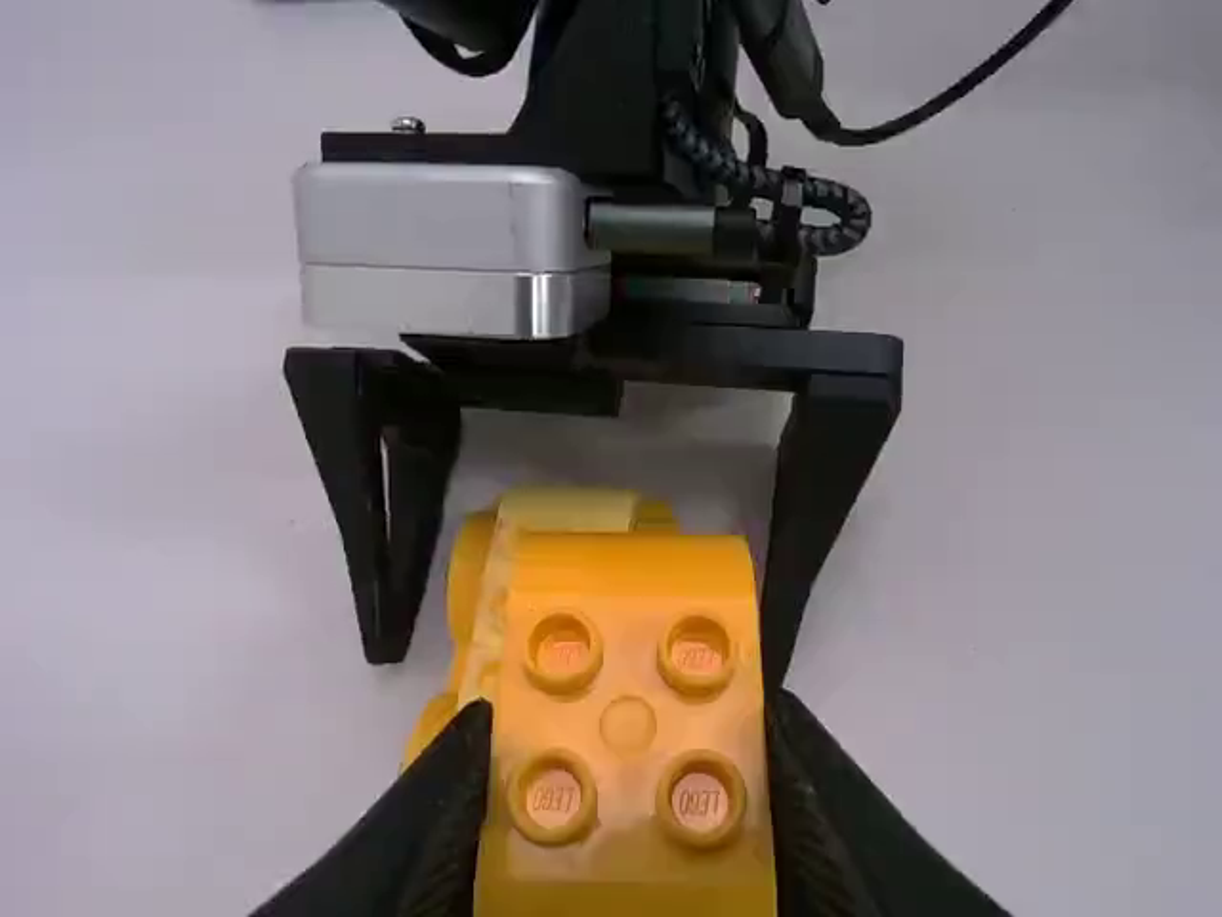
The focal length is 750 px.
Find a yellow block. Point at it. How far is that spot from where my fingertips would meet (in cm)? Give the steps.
Where the fingertips would meet: at (631, 736), depth ≈ 9.5 cm
Yellow block: at (631, 772), depth ≈ 8.2 cm
Ahead = object depth - fingertip depth = 8.2 - 9.5 = -1.3 cm
Right of the fingertips ≈ 0.0 cm
Down from the fingertips ≈ 0.0 cm
Total distance = √(ahead² + right² + down²) = √((-1.3)² + 0.0² + 0.0²) = 1.3 cm
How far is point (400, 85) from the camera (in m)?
0.344
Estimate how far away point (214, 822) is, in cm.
18.1
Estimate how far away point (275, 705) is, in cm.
19.5
